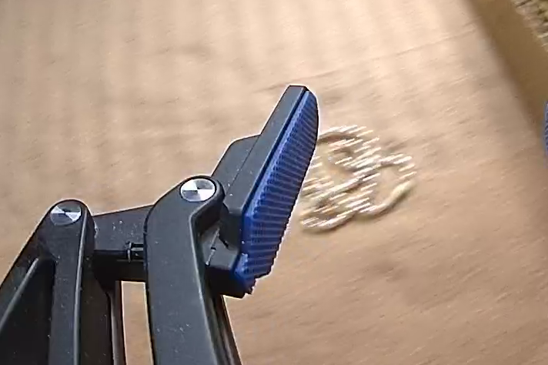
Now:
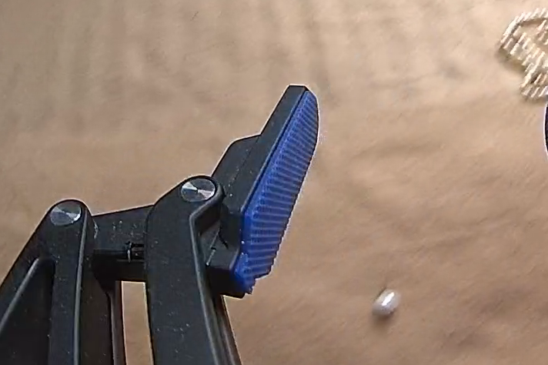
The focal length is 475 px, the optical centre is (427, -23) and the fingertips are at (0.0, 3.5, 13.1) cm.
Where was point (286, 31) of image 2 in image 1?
[82, 148]
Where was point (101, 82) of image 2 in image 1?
out of view
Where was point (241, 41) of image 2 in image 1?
[46, 155]
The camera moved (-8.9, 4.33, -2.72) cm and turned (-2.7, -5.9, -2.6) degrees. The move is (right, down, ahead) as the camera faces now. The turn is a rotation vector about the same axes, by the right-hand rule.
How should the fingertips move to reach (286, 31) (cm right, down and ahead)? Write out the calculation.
Match in image 1: (82, 148)
Lens distortion: too large to triangulate
Depth ≈ 23.1 cm
Right of the camera ≈ -7.1 cm
Down from the camera ≈ 2.8 cm
Offset = (right, down, depth) − fingertips = (-7.1, 2.8, 23.1) − (0.0, 3.5, 13.1) = (-7.1, -0.7, 10.0) cm
Would closing now pinch that exact spot? no
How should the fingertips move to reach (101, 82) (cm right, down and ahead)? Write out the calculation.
Match in image 1: out of view, so can't triangulate
Depth ≈ 19.0 cm
Right of the camera ≈ -16.1 cm
Down from the camera ≈ 5.2 cm
Offset = (right, down, depth) − fingertips = (-16.1, 5.2, 19.0) − (0.0, 3.5, 13.1) = (-16.1, 1.7, 5.9) cm
Would closing now pinch that exact spot? no
